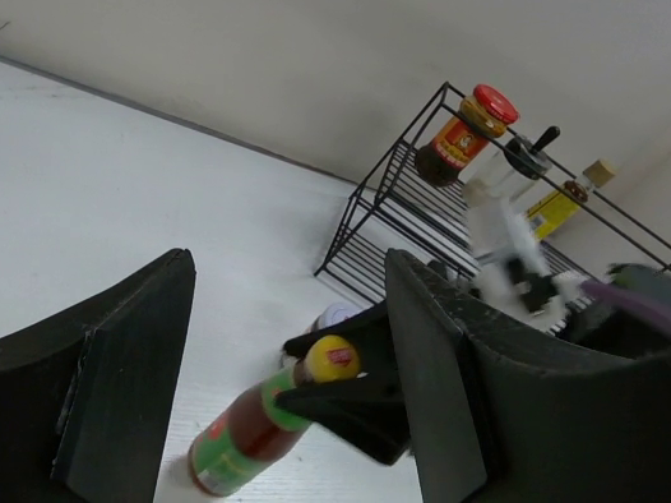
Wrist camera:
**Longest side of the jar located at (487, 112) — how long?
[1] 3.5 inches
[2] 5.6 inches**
2

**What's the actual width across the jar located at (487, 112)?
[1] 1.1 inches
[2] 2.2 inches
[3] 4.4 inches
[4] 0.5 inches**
2

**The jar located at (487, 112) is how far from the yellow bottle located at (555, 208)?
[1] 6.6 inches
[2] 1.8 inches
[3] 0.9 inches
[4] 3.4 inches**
1

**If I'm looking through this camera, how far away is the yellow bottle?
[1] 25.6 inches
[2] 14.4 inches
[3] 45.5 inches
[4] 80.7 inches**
1

